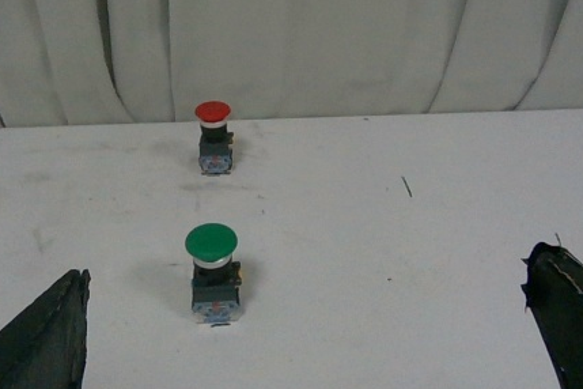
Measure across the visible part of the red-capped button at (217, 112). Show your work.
Actual span ≈ 3.6 cm
Edges: (196, 112), (230, 112)
Apparent span = 230 - 196 = 34 px
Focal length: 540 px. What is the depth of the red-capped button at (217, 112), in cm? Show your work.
Distance = focal length · actual span / apparent span = 540 · 3.6 / 34 = 57.2 cm
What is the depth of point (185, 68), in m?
0.658
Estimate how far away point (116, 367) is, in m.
0.393
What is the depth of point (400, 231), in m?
0.515
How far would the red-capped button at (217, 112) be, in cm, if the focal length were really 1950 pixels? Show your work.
Distance = focal length · actual span / apparent span = 1950 · 3.6 / 34 = 206.5 cm
